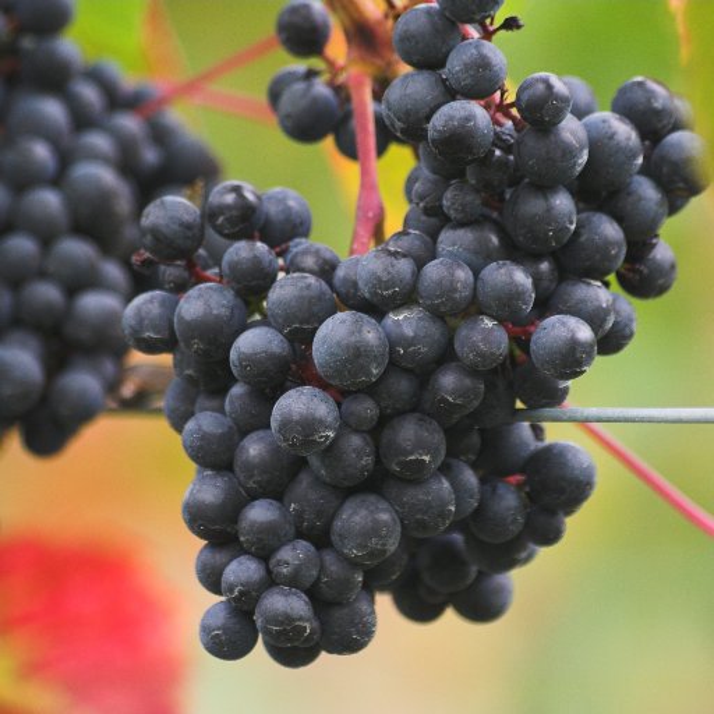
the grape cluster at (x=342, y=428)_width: 9.5 centimeters
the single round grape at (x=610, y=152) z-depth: 30.4 centimeters
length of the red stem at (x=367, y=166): 3.6 centimeters
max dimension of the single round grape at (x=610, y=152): 1.5 centimeters
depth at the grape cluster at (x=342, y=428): 29.4 centimeters
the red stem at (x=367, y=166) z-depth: 33.7 centimeters
